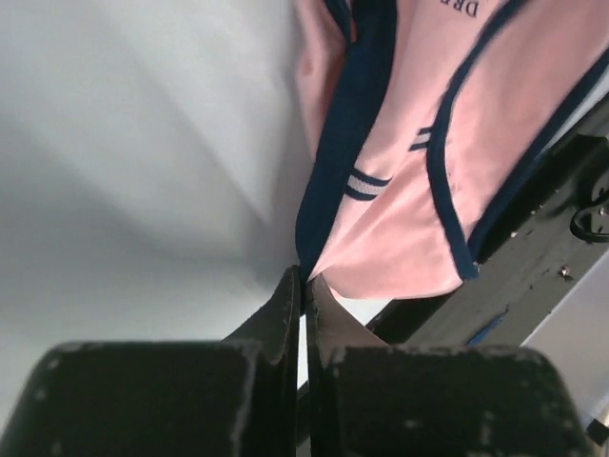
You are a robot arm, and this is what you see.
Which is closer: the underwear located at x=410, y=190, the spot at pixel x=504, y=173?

Pretty sure it's the underwear located at x=410, y=190.

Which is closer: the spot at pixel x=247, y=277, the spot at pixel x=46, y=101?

Pretty sure it's the spot at pixel x=46, y=101.

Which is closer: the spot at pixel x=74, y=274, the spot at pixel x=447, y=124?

Pretty sure it's the spot at pixel x=74, y=274.

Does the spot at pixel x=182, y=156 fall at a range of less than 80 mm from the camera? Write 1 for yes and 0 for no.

0

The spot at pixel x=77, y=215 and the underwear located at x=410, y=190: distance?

Estimated: 132 mm.

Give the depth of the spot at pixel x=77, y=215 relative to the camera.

Somewhere near 112 mm.

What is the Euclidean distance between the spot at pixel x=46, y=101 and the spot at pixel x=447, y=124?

Somewhere around 150 mm.

